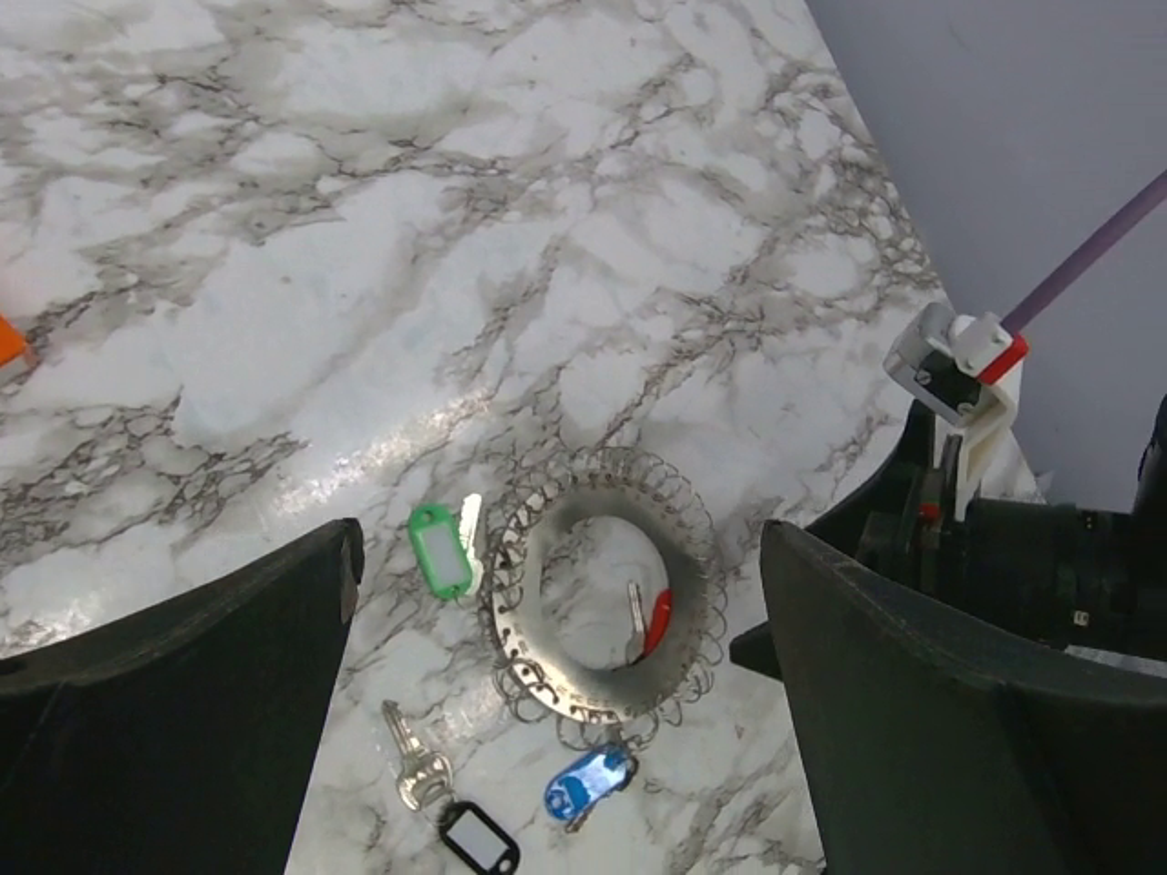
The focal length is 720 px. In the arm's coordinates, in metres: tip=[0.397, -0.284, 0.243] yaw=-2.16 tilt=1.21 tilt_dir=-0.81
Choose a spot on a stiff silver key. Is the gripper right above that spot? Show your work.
Stiff silver key: pixel (427, 775)
Spot straight below the gripper: (338, 598)
Error right in the picture ≈ 0.048 m
Error up in the picture ≈ -0.080 m
Picture right, in the arm's axes = (cos(yaw), sin(yaw)) = (cos(-2.16), sin(-2.16)) = (-0.556, -0.831)
Picture up, in the arm's axes = (-sin(yaw), cos(yaw)) = (0.831, -0.556)
Move = error right × picture right + error up × picture up = 0.048 × (-0.556, -0.831) + (-0.080) × (0.831, -0.556) = (-0.093, 0.005) m
Target = tip + move = (0.397, -0.284) + (-0.093, 0.005) = (0.304, -0.279) m
Distance to move = √((-0.093)² + 0.005²) = 0.093 m
Lined up (within 0.02 m)? 0.093 ≥ 0.02, so no
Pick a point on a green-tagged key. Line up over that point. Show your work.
Green-tagged key: pixel (444, 560)
Spot straight below the gripper: (338, 598)
Error right in the picture ≈ 0.049 m
Error up in the picture ≈ 0.021 m
Picture right, in the arm's axes = (cos(yaw), sin(yaw)) = (cos(-2.16), sin(-2.16)) = (-0.556, -0.831)
Picture up, in the arm's axes = (-sin(yaw), cos(yaw)) = (0.831, -0.556)
Move = error right × picture right + error up × picture up = 0.049 × (-0.556, -0.831) + 0.021 × (0.831, -0.556) = (-0.010, -0.052) m
Target = tip + move = (0.397, -0.284) + (-0.010, -0.052) = (0.387, -0.336) m
Distance to move = √((-0.010)² + (-0.052)²) = 0.053 m
Lined up before the move (within 0.02 m)? 0.053 ≥ 0.02, so no
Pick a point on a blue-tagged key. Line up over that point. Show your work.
Blue-tagged key: pixel (602, 773)
Spot straight below the gripper: (338, 598)
Error right in the picture ≈ 0.143 m
Error up in the picture ≈ -0.086 m
Picture right, in the arm's axes = (cos(yaw), sin(yaw)) = (cos(-2.16), sin(-2.16)) = (-0.556, -0.831)
Picture up, in the arm's axes = (-sin(yaw), cos(yaw)) = (0.831, -0.556)
Move = error right × picture right + error up × picture up = 0.143 × (-0.556, -0.831) + (-0.086) × (0.831, -0.556) = (-0.151, -0.071) m
Target = tip + move = (0.397, -0.284) + (-0.151, -0.071) = (0.246, -0.355) m
Distance to move = √((-0.151)² + (-0.071)²) = 0.167 m
Lined up before the move (within 0.02 m)? 0.167 ≥ 0.02, so no
